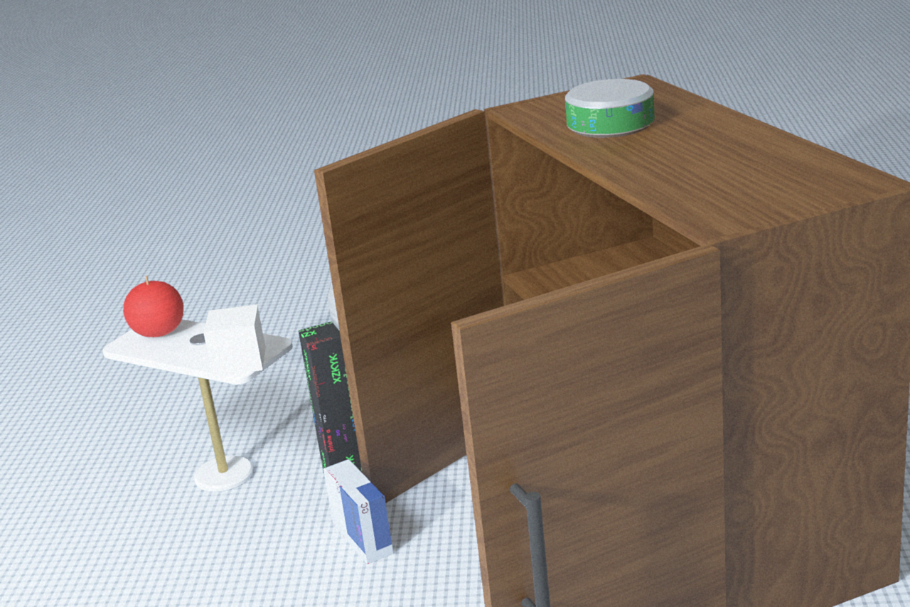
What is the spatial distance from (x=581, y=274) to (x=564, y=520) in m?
0.46

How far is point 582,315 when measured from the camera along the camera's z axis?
35.65 inches

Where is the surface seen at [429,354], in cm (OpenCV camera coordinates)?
(-2.7, 5.5, 135.8)

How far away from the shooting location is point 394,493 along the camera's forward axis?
1374mm

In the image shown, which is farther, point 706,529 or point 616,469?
point 706,529

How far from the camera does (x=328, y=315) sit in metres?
1.82

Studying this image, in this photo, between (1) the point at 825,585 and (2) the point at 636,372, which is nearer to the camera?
(2) the point at 636,372

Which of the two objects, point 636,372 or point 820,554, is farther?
point 820,554

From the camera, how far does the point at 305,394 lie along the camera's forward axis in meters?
1.62

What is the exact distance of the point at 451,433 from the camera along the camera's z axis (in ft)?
4.63

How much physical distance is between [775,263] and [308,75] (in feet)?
7.40

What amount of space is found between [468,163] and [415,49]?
1.95m

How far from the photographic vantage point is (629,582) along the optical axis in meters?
1.02

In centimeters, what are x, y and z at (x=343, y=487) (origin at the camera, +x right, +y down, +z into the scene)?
(-11.2, 18.6, 127.8)

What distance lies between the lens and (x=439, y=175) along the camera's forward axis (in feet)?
4.28

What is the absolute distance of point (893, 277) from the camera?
3.372ft

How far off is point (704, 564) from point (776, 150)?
368 millimetres

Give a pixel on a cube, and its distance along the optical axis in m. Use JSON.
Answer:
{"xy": [234, 340], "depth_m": 1.297}
